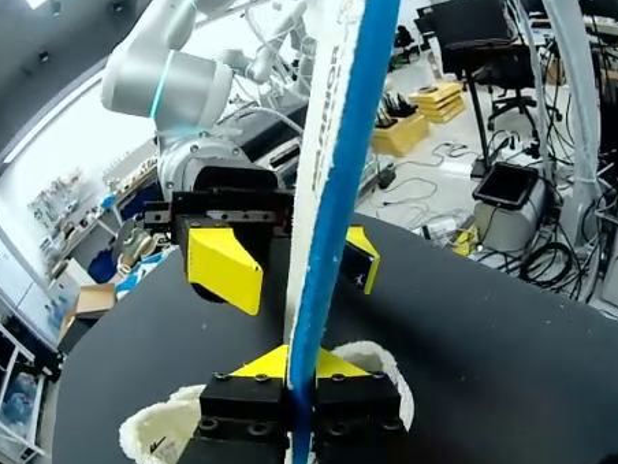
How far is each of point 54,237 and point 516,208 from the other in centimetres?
517.5

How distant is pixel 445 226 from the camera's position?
1.31 m

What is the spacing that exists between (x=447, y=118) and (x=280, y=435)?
2.78 meters

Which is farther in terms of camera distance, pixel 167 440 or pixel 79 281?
pixel 79 281

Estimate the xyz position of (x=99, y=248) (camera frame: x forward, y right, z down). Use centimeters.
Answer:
(350.0, -313.7, 21.6)

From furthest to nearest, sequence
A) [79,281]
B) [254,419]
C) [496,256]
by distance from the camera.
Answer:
[79,281]
[496,256]
[254,419]

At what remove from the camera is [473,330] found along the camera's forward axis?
7.39 inches

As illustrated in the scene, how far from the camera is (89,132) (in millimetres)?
3294

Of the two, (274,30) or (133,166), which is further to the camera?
(133,166)

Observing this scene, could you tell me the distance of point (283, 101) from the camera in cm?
194.9

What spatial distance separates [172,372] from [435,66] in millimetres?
4651

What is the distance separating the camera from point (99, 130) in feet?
11.10

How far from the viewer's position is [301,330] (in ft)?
0.26

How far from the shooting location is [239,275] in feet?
0.38

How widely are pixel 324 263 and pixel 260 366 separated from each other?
0.162ft

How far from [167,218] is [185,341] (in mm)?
239

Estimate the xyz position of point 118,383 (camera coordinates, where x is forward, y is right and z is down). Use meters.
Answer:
(0.320, -0.287, 0.226)

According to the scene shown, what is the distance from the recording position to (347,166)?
0.208 ft

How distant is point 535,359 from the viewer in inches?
5.57

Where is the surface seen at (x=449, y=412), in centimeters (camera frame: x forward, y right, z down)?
(14.9, 9.5, 12.0)

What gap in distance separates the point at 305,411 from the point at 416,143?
92.85 inches

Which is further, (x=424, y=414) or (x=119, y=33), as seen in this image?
(x=119, y=33)

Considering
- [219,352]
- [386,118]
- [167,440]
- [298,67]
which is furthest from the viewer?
[386,118]
